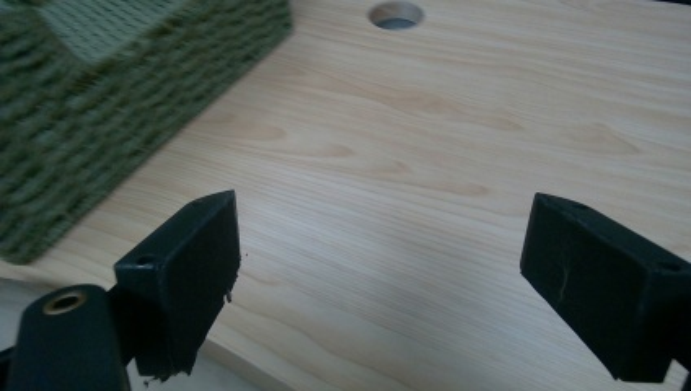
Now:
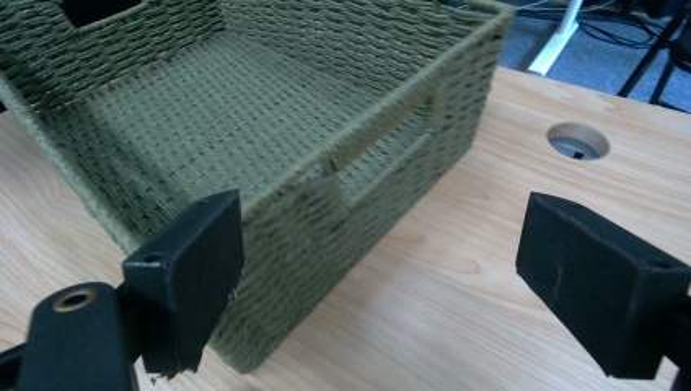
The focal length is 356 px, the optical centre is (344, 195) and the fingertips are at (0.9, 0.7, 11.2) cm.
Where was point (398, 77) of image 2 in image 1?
out of view
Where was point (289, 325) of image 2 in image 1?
[68, 209]
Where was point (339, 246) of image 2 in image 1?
[107, 117]
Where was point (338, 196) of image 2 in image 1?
[50, 38]
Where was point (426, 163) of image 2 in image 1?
[214, 35]
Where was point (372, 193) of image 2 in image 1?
[124, 51]
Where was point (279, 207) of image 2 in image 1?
out of view
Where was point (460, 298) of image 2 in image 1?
[257, 161]
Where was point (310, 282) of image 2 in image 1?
[79, 156]
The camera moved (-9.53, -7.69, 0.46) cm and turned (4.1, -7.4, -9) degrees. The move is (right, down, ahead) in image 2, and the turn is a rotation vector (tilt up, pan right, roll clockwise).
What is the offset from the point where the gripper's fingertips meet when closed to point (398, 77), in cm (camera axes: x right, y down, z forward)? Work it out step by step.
In image 1: out of view, so can't triangulate
Depth by eye ≈ 32.9 cm
Right of the camera = (x − centre x) × depth / focal length = (398 − 344) × 32.9 / 356 = 5.0 cm
Down from the camera = (y − centre y) × depth / focal length = (77 − 195) × 32.9 / 356 = -10.9 cm
Offset = (right, down, depth) − fingertips = (5.0, -10.9, 32.9) − (0.9, 0.7, 11.2) = (4.1, -11.6, 21.7) cm
Between the fingers? no
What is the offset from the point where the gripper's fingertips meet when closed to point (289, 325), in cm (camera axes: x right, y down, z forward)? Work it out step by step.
In image 1: (68, 209)
Lens distortion: small
Without the rotation = (68, 209) rotated by (-4.1, 7.4, 9) degrees = (134, 196)
Disparity in x = 134 − 289 = -155 px
Pixels from centre = 134 − 344 = -210 px
Depth = (focal length × move right − pixels from centre × move ahead) / disparity = (356 × (-9.53) − (-210) × 0.46) / (-155) = (-3392.68 − (-96.6)) / (-155) = -3296.08 / (-155) = 21.3 cm
Right of the camera = (x − centre x) × depth / focal length = (289 − 344) × 21.3 / 356 = -3.3 cm
Down from the camera = (y − centre y) × depth / focal length = (325 − 195) × 21.3 / 356 = 7.8 cm
Offset = (right, down, depth) − fingertips = (-3.3, 7.8, 21.3) − (0.9, 0.7, 11.2) = (-4.2, 7.1, 10.1) cm
Between the fingers? no
